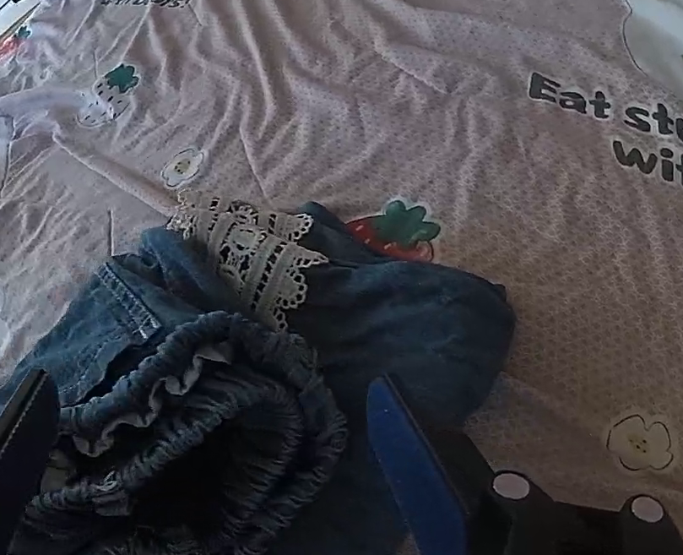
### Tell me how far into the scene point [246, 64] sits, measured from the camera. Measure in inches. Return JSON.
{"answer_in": 14.4}

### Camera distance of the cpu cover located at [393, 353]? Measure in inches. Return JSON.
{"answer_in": null}

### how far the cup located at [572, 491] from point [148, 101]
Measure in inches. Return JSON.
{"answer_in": null}

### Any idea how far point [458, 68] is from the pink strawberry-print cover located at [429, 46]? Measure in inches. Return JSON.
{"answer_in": 1.3}

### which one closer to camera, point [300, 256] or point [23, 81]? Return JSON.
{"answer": "point [300, 256]"}

